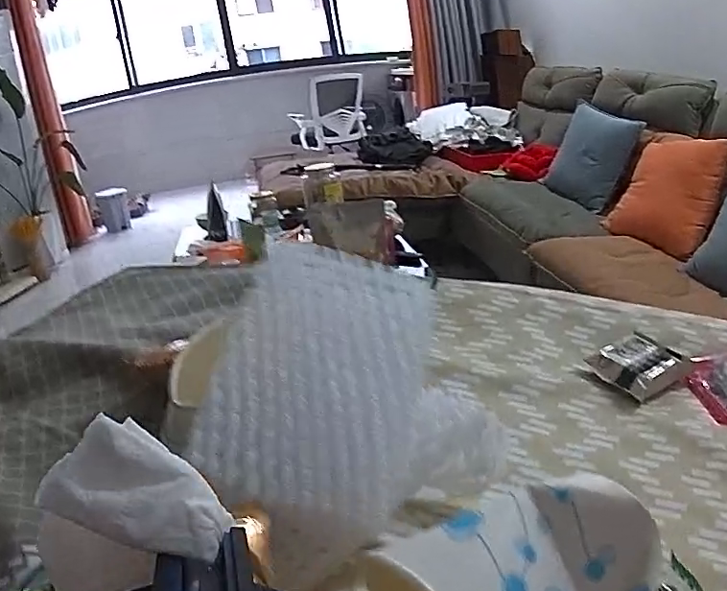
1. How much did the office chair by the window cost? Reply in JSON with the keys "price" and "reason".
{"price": null, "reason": "The photo doesn't show what the chair cost."}
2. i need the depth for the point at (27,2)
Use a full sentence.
The distance from the camera to the point at (27,2) is 305.5cm.
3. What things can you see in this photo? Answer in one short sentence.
I can see a sectional sofa with cushions, a chair, windows with curtains, a plant, a low table with items on it, and a cloth-covered surface with a packet and white wrapping material.
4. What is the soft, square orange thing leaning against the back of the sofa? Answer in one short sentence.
It is a cushion.
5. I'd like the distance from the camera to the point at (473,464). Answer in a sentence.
The distance from the camera to the point at (473,464) comes out to 23.0cm.
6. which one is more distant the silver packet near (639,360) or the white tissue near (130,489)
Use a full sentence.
Seen from the camera, of the silver packet near (639,360) and the white tissue near (130,489) the further one is the silver packet.
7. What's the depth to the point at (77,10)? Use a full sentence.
In camera coordinates, the point at (77,10) has a depth of 426.2cm.
